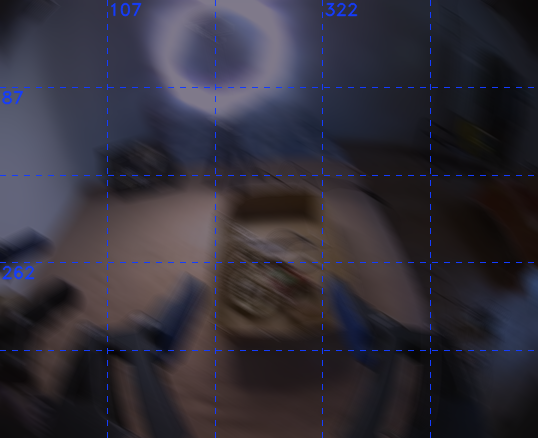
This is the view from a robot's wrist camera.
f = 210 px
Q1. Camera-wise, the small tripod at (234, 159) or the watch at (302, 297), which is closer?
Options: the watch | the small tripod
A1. the watch

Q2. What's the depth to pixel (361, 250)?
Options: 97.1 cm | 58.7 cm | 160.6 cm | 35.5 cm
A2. 35.5 cm

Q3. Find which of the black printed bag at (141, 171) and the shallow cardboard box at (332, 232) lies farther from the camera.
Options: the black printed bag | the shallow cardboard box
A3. the black printed bag

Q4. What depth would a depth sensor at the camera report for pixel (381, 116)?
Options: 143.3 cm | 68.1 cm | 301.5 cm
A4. 143.3 cm

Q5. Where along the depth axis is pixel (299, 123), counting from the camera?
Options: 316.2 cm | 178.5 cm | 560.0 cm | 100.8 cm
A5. 100.8 cm

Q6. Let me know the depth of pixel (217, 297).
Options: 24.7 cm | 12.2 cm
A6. 24.7 cm

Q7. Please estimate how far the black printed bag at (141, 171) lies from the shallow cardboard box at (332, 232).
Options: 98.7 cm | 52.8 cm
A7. 52.8 cm

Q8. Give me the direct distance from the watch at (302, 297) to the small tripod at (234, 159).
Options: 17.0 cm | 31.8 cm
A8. 31.8 cm

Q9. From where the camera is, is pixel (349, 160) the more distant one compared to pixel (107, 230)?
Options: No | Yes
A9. Yes

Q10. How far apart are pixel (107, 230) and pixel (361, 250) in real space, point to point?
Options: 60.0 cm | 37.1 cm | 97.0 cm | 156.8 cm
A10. 60.0 cm

